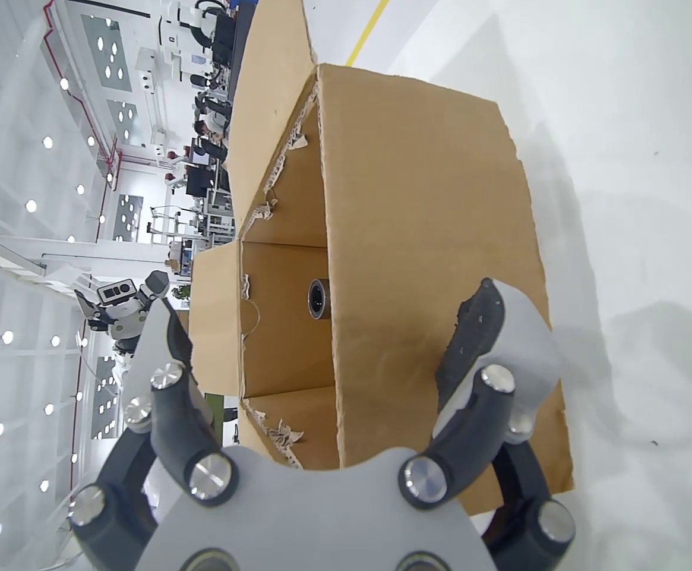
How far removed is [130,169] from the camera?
5.625 meters

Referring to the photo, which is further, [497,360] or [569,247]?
[569,247]

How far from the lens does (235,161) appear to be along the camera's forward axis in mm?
350

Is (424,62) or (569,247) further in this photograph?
(424,62)

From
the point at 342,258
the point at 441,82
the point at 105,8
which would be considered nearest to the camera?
the point at 342,258

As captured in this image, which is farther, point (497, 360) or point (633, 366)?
point (633, 366)

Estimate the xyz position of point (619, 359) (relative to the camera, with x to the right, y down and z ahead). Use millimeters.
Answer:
(153, 42, 154)

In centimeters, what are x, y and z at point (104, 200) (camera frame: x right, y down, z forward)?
(-512.7, -180.5, 552.3)

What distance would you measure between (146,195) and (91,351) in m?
3.599

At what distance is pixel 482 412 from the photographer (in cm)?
6.7

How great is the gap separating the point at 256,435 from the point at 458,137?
27.9 centimetres

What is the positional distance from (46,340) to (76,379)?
1184 mm

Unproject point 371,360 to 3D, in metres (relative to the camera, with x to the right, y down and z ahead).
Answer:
(0.010, 0.030, 0.116)

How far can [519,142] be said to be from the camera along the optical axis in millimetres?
206

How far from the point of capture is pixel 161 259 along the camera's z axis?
512.3 centimetres

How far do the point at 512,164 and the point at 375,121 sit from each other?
84 millimetres

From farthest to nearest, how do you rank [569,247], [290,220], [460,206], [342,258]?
[290,220]
[569,247]
[460,206]
[342,258]

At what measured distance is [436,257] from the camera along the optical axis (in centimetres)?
13.3

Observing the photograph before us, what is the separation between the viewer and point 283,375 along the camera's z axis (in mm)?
398

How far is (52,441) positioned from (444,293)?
7.820 metres

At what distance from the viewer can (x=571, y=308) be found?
0.581 feet

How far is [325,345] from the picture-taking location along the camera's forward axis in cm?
43.7

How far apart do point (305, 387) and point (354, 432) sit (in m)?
0.317
